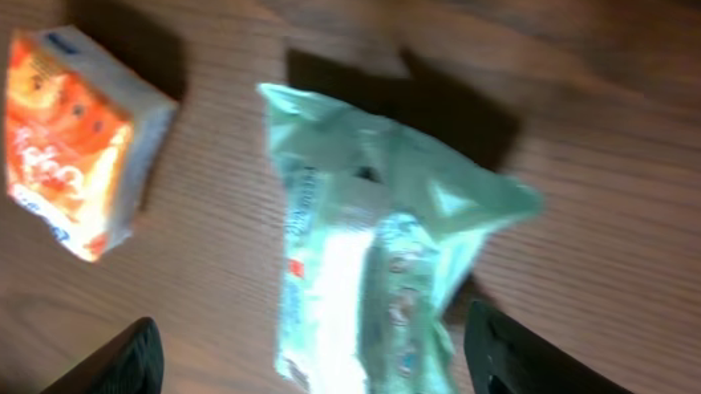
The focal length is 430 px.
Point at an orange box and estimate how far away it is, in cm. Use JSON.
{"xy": [67, 138], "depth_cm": 13.8}
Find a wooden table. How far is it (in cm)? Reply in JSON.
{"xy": [218, 284], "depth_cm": 20.0}
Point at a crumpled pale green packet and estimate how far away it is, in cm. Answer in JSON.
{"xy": [390, 284], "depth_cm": 11.4}
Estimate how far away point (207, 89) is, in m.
0.15
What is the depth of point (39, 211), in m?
0.16
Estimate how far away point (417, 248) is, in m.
0.11
